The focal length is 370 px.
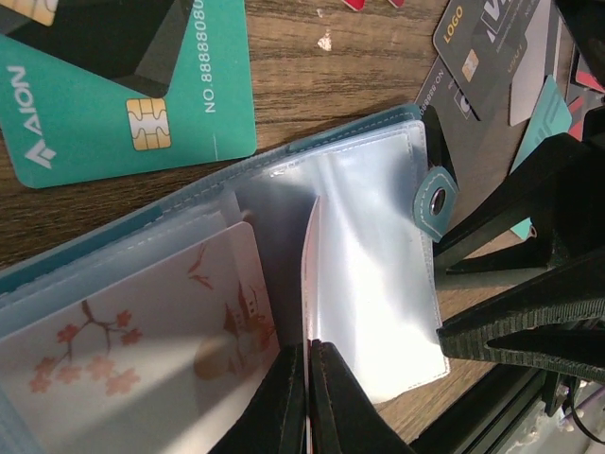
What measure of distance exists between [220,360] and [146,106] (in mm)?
61

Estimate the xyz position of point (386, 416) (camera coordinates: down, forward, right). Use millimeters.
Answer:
(93, 183, 40)

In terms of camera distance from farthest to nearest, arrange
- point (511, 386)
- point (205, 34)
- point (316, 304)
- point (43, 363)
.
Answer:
point (511, 386) → point (316, 304) → point (205, 34) → point (43, 363)

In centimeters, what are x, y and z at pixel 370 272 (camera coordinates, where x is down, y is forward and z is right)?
(1.4, 12.5, 2.1)

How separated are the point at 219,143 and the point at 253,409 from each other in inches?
2.49

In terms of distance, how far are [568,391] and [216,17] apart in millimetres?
443

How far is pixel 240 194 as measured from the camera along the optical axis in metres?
0.095

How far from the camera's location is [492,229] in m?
0.147

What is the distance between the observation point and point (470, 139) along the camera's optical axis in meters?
0.171

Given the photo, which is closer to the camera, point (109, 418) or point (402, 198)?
point (109, 418)

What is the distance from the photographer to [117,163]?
81 mm

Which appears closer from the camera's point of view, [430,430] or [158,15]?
[158,15]

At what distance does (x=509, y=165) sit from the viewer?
0.204 m

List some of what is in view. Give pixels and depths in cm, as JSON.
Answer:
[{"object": "teal-green card", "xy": [85, 105], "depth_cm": 7.5}]

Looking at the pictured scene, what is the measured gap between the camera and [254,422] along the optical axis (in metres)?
0.057

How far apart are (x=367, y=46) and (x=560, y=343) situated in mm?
122

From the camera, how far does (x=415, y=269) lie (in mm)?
133

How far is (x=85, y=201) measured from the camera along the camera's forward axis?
79 millimetres
